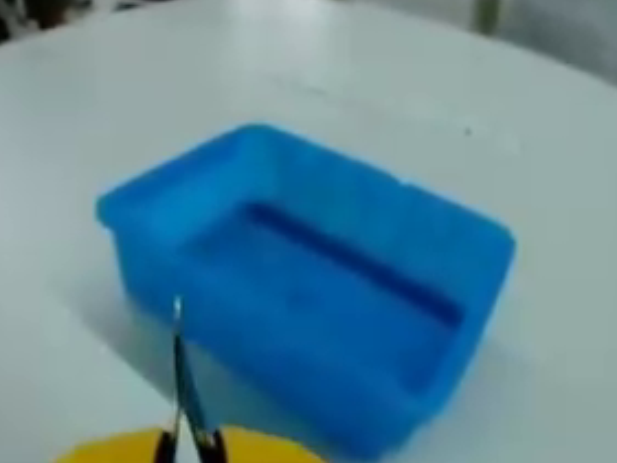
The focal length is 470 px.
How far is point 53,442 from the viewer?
0.155 m

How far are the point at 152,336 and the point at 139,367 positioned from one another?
0.019 metres

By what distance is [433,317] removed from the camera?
0.244 meters

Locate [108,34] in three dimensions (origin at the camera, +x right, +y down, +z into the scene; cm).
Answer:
(-30.2, -31.3, 63.3)

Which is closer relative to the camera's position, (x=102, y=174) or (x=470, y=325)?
(x=470, y=325)

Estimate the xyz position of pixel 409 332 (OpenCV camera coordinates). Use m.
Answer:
(0.054, 0.052, 0.234)

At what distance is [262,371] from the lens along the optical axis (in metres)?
0.189

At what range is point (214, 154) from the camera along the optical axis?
256 mm

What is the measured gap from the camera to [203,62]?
0.535 m

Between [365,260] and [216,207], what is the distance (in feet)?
0.305

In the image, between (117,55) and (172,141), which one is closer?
(172,141)

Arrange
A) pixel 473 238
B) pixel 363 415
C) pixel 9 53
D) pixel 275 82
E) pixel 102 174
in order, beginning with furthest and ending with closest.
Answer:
pixel 9 53, pixel 275 82, pixel 102 174, pixel 473 238, pixel 363 415

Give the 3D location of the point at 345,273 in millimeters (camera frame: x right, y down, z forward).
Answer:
(22, 23, 263)

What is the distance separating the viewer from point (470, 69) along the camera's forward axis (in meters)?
0.641

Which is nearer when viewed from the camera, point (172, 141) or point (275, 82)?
point (172, 141)

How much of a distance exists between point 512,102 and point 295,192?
1.360 feet

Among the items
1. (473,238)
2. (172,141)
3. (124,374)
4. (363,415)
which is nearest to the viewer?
(363,415)

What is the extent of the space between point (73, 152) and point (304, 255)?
21.1 centimetres

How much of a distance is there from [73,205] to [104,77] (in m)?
0.260

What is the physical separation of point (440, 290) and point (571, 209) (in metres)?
0.197

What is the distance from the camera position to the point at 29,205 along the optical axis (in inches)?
10.83

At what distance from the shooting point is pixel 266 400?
0.635ft

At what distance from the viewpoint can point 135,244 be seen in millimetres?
195
